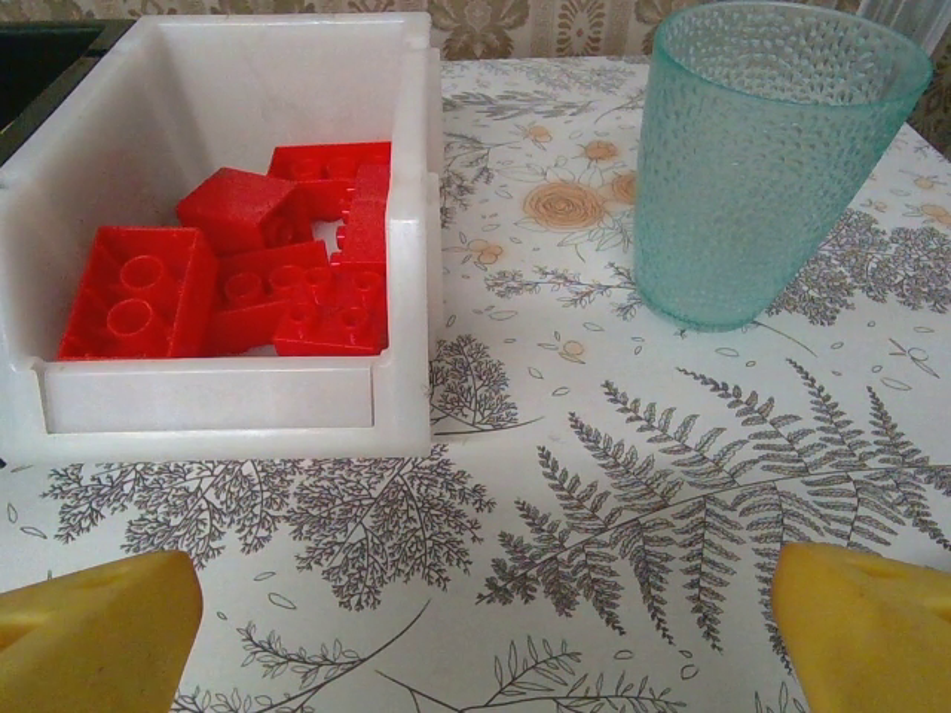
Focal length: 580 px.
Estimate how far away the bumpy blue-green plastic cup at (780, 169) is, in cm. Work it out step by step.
Real size: about 6.9 cm
Endpoints: (637, 154), (866, 178)
Apparent size = sqrt((866 - 637)^2 + (178 - 154)^2) = 230 px
Depth = focal length * real size / apparent size = 580 * 6.9 / 230 = 17.4 cm
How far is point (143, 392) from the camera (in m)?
0.159
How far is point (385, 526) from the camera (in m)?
0.177
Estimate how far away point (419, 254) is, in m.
0.152
